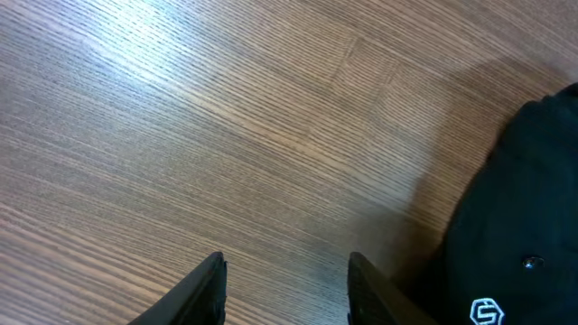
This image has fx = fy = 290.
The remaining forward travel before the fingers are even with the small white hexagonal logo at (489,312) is 6.3 cm.
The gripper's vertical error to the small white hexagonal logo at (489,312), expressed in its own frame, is 10.7 cm down.
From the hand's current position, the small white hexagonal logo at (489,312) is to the right.
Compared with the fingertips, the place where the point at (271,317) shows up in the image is lower.
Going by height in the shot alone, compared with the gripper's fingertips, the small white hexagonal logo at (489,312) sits lower.
